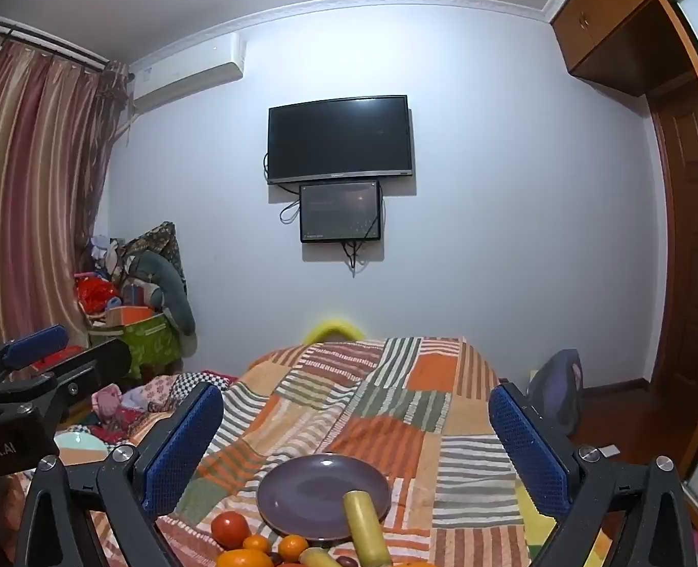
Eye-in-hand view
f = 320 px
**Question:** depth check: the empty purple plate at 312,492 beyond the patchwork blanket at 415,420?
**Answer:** no

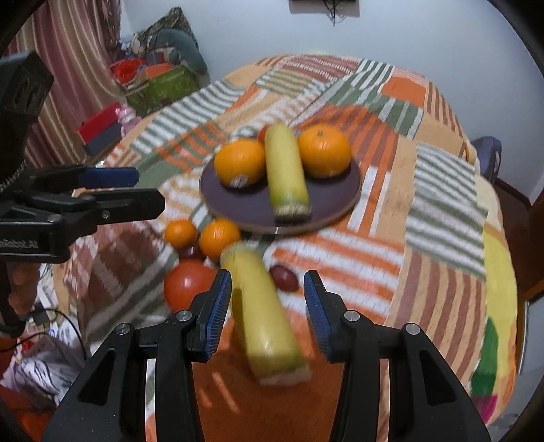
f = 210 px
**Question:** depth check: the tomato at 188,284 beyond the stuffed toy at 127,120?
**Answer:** no

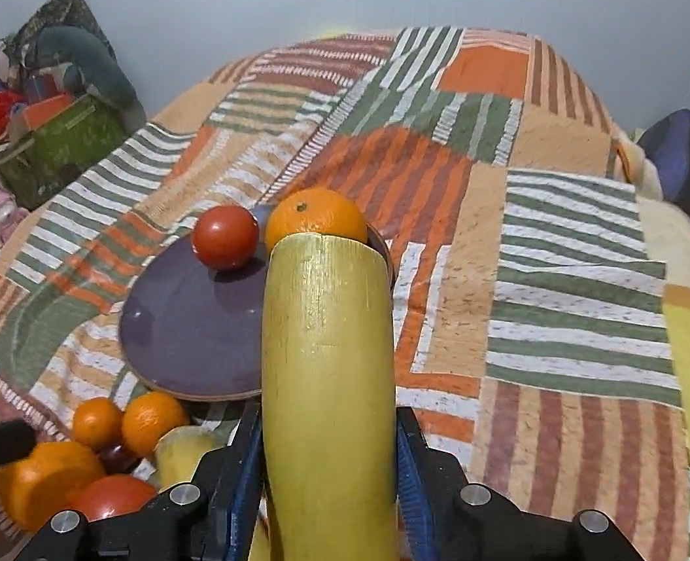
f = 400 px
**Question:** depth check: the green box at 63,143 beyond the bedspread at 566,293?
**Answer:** yes

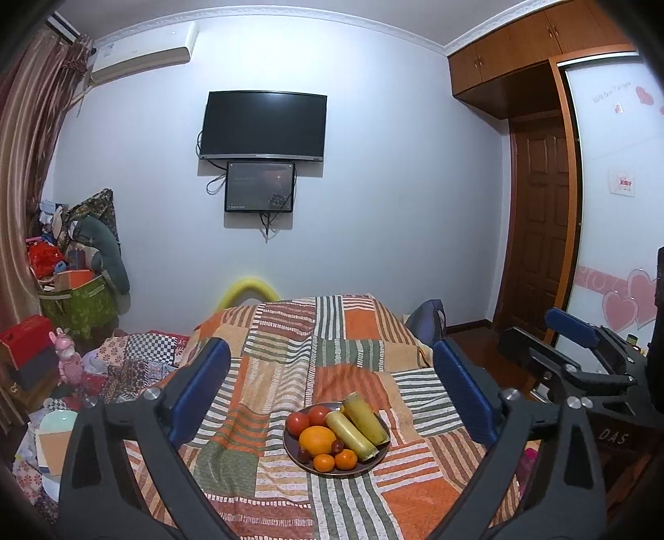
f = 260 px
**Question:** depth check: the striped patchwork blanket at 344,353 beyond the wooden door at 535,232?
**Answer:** no

